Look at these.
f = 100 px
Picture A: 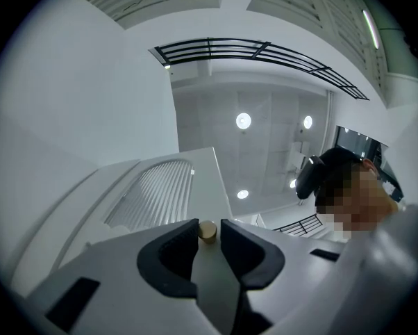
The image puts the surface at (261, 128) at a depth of four hundred twenty-two centimetres.
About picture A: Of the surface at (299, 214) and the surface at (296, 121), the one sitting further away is the surface at (299, 214).
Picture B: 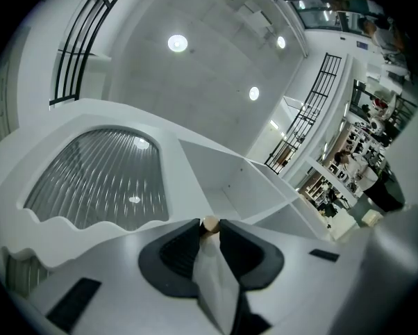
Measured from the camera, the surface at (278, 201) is thirty-nine centimetres away.
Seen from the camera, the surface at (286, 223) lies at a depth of thirty-four centimetres.
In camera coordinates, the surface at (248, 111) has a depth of four hundred eighty-eight centimetres.
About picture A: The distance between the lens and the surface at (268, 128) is four hundred nineteen centimetres.
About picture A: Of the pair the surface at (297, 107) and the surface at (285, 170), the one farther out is the surface at (285, 170).
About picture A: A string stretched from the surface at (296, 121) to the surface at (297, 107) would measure sixty-five centimetres.
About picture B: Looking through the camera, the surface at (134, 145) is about seventeen centimetres away.
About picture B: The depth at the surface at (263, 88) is four hundred fifteen centimetres.
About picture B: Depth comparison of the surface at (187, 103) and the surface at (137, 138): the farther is the surface at (187, 103).
